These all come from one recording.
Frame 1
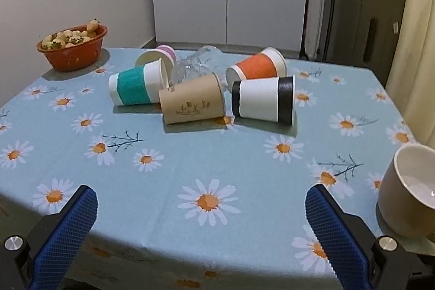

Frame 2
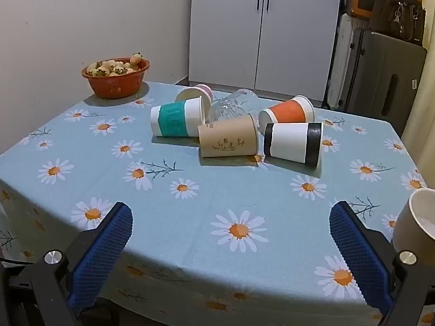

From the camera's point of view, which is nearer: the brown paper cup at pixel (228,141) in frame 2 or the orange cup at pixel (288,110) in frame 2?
the brown paper cup

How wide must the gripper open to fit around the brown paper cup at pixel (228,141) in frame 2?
5.8 cm

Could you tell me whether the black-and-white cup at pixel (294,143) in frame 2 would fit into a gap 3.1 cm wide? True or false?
false

